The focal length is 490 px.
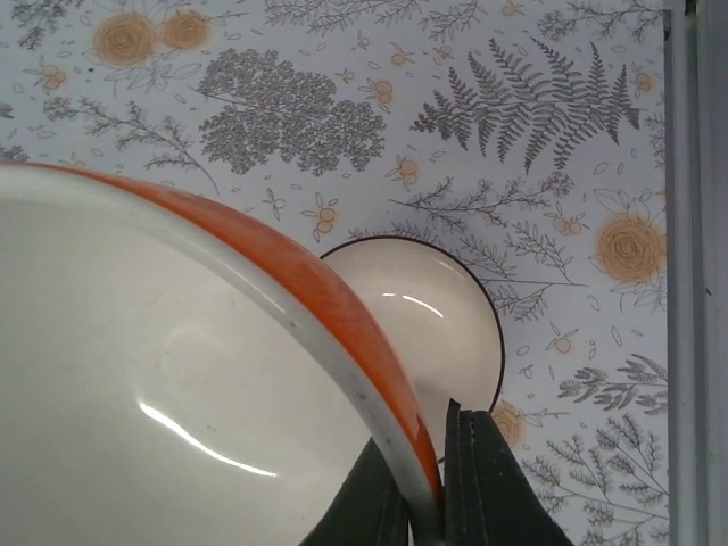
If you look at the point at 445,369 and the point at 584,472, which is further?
the point at 584,472

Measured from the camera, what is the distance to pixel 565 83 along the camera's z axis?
0.324 metres

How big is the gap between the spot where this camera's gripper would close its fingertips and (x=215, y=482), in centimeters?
6.2

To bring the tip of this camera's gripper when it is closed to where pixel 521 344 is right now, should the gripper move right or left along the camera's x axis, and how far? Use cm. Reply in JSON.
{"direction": "right", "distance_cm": 8.6}

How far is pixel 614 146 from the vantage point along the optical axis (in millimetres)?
314

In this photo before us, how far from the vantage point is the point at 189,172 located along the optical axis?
325 mm

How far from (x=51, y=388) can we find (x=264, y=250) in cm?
7.9

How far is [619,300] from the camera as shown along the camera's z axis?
294mm

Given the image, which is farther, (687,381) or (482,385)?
(687,381)

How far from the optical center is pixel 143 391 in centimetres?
12.6

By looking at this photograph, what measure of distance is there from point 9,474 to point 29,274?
49 millimetres

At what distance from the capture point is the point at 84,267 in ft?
0.350

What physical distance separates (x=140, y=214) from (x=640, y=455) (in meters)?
0.310

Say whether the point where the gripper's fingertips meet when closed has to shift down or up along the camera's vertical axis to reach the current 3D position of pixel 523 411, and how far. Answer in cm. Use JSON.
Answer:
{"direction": "down", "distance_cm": 4.8}

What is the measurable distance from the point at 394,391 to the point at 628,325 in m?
0.275

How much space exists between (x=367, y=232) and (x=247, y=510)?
205 mm

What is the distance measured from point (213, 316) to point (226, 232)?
2.14 inches

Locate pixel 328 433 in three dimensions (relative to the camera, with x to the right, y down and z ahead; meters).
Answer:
(-0.009, 0.040, 0.121)

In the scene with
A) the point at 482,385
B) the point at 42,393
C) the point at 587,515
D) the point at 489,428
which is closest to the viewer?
the point at 489,428

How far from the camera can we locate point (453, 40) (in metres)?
0.335

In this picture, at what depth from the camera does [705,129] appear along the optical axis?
1.037 feet

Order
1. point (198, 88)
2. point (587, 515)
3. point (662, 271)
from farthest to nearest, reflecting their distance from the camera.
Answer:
point (198, 88) > point (662, 271) > point (587, 515)

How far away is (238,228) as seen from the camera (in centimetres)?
7.5

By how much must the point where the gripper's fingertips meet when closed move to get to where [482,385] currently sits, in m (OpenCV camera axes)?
(0.047, 0.020, 0.139)

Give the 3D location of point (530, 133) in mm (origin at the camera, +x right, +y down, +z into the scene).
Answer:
(112, -93, 319)

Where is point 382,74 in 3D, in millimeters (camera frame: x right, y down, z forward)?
(13, -134, 332)

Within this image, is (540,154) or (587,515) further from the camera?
(540,154)
